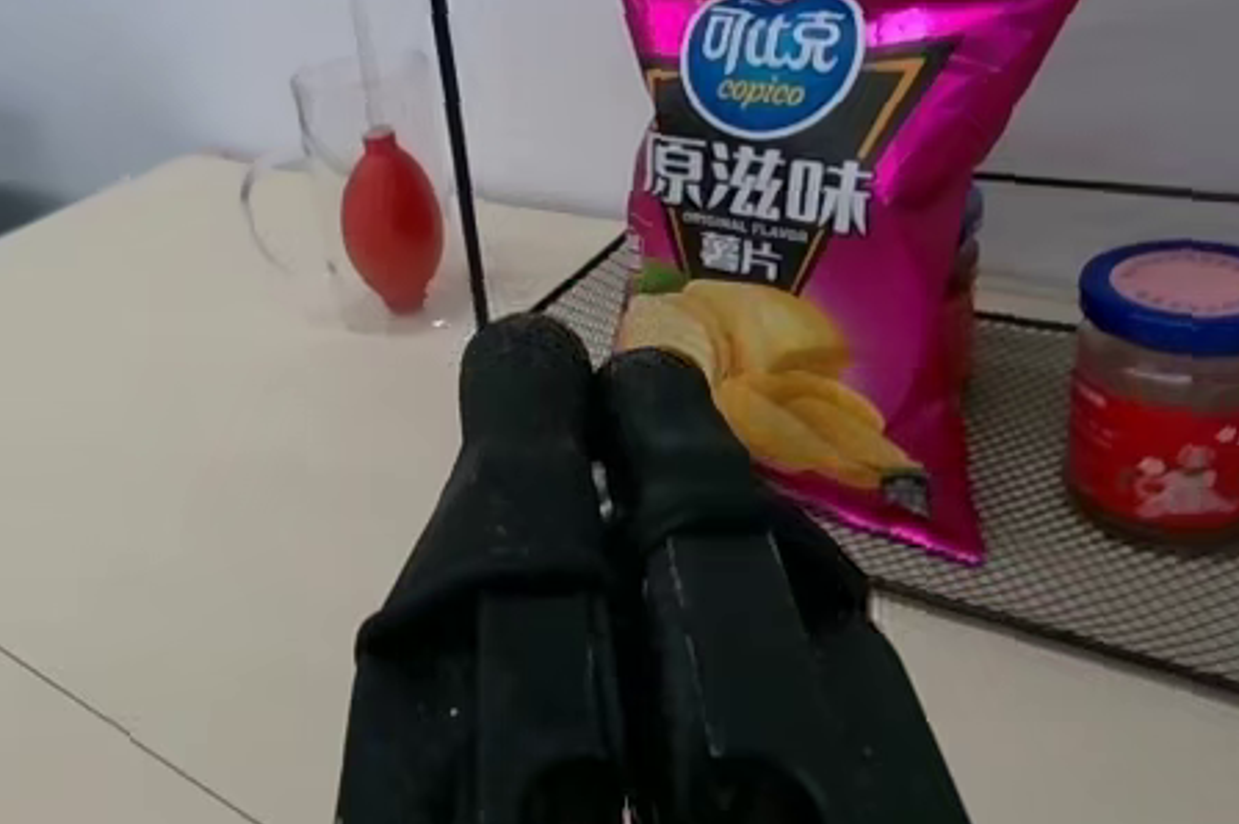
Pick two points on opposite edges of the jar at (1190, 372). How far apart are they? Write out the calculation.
Actual span ≈ 9.2 cm
Opposite edges: (1178, 544), (1200, 243)
Span in pixels = √((1200 − 1178)² + (544 − 243)²) = 302 px
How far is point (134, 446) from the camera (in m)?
0.474
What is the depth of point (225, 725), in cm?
32.3
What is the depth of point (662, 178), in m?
0.338
